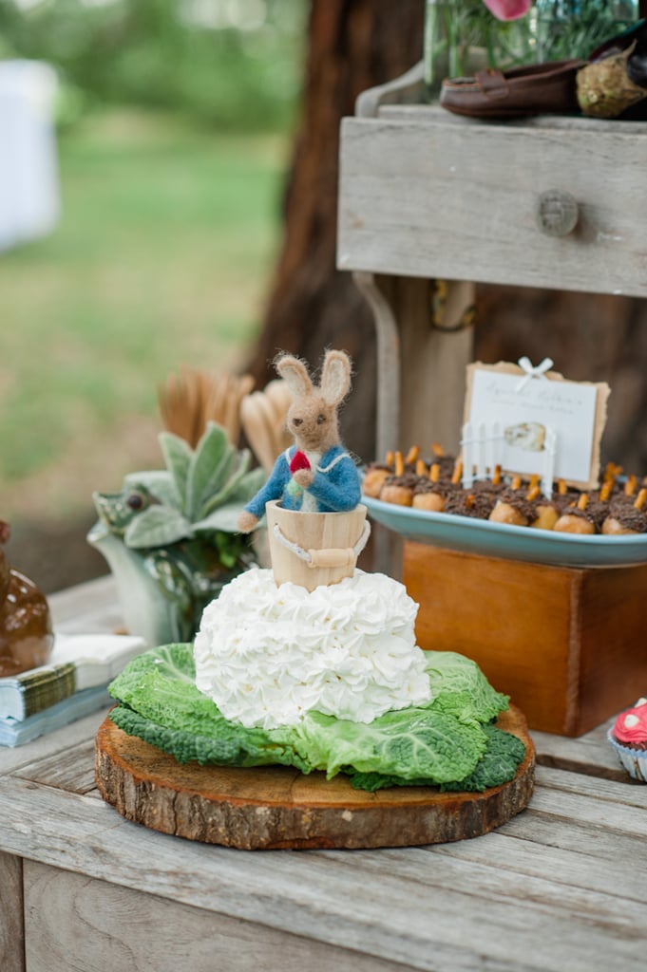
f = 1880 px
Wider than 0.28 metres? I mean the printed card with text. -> no
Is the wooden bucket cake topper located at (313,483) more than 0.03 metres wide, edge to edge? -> yes
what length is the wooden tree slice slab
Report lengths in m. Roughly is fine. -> 0.3 metres
